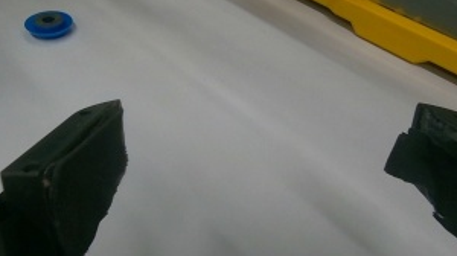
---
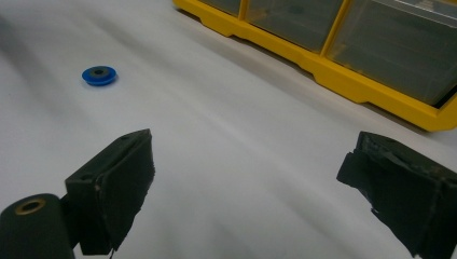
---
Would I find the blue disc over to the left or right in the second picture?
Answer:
left
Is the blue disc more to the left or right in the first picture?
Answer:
left
